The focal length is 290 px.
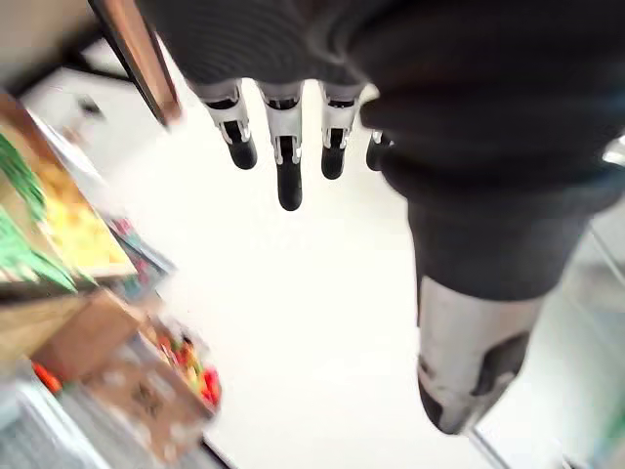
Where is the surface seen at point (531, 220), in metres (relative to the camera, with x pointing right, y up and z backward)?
(0.045, 0.005, -0.063)

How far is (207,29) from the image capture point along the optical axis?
7.0 cm

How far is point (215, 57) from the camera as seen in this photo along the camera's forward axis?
78 millimetres

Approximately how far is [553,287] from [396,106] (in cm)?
7.2

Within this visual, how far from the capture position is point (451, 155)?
0.205ft

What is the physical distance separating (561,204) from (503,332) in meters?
0.043

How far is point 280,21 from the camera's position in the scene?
6.7 centimetres

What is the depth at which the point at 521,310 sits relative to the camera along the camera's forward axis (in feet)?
0.236

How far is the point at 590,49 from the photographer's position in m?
0.042

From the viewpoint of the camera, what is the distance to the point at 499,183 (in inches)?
2.41

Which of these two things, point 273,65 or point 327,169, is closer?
point 273,65

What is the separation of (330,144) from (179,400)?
49.03 inches

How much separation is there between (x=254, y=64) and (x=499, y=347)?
113 millimetres

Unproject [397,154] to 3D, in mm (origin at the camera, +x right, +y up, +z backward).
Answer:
(19, 22, -73)

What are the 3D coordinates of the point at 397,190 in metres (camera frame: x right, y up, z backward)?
(0.021, 0.014, -0.078)

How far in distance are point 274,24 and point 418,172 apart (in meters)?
0.047

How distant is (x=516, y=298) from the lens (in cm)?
6.9

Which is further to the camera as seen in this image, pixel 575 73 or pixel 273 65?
pixel 273 65

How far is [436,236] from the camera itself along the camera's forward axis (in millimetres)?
75

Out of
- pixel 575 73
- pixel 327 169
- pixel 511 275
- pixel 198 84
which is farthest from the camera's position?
pixel 327 169

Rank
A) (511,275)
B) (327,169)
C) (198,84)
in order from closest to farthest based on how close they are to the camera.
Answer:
(511,275)
(198,84)
(327,169)

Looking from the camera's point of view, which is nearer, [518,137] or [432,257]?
[518,137]

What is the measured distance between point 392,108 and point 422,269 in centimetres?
4.7
